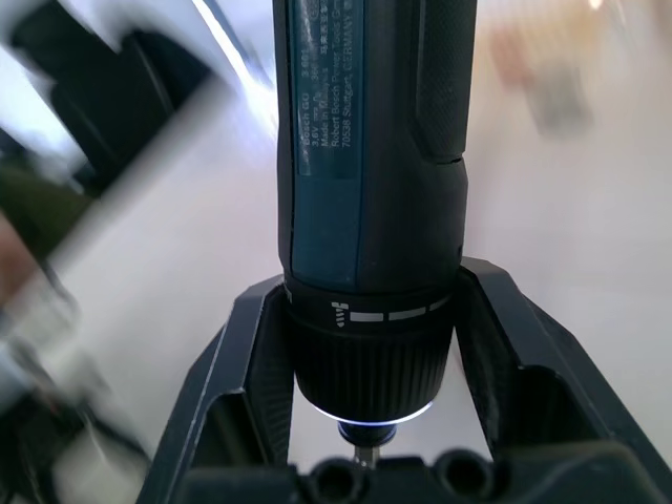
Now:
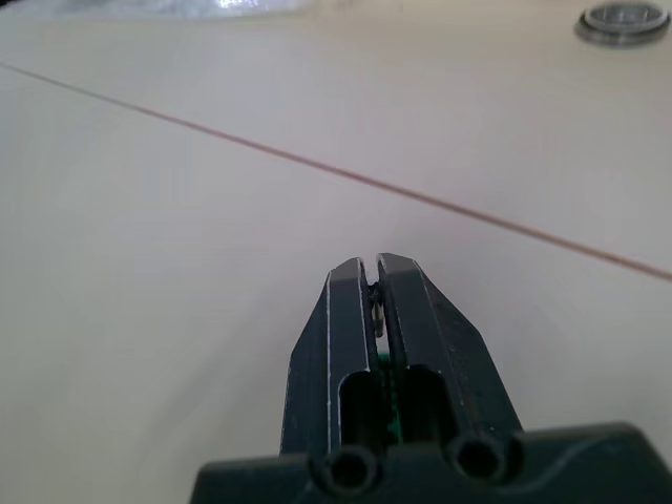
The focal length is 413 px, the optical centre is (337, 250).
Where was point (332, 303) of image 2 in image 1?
on the gripper
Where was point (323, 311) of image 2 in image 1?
on the gripper
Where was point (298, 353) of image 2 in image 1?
on the gripper
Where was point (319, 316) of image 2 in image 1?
on the gripper
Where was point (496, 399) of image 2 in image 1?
on the gripper
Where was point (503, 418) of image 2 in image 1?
on the gripper
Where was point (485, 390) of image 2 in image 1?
on the gripper
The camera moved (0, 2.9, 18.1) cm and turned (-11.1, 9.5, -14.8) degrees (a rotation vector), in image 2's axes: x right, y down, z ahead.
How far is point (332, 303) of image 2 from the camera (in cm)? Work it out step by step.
Same point in image 1: it moves with the camera, so can't triangulate
Depth by eye ≈ 7.5 cm
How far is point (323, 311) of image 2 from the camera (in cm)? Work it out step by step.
Same point in image 1: it moves with the camera, so can't triangulate
Depth by eye ≈ 7.4 cm
